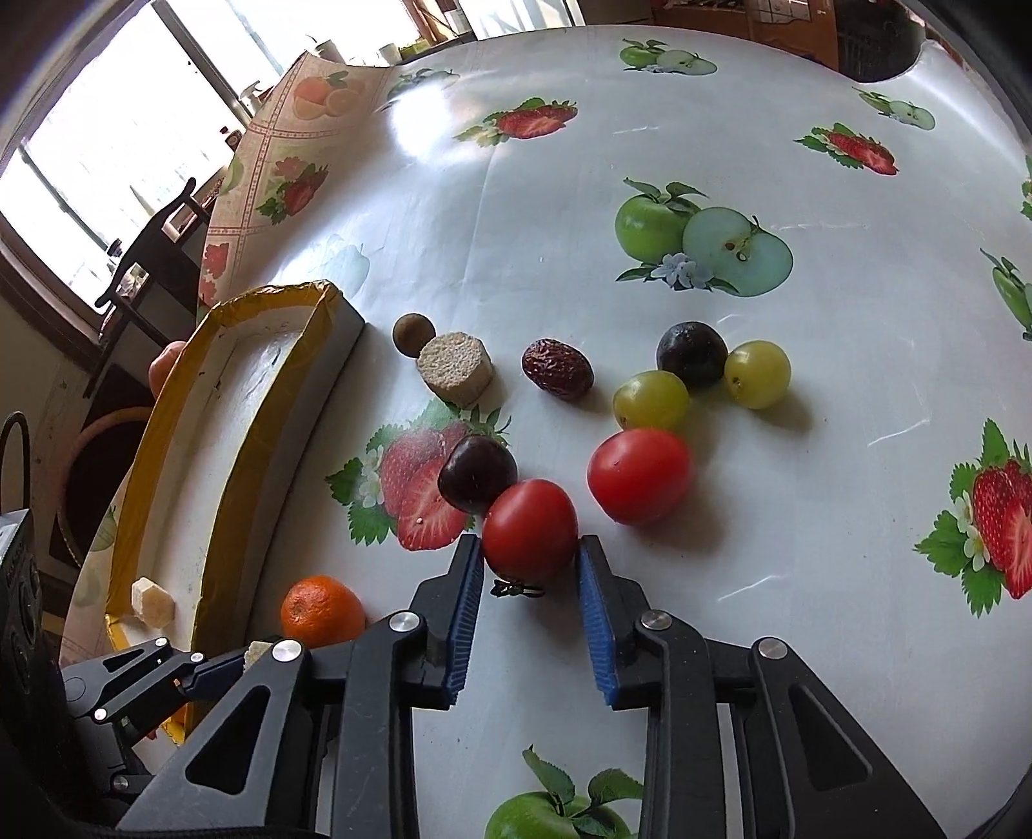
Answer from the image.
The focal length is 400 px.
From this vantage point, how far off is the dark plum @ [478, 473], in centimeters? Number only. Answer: 13.6
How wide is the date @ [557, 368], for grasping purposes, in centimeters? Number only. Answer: 2.0
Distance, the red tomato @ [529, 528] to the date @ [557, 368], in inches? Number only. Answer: 2.6
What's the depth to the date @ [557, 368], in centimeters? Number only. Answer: 14.9
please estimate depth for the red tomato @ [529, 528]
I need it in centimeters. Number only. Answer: 11.0
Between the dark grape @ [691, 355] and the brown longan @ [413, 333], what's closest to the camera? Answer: dark grape
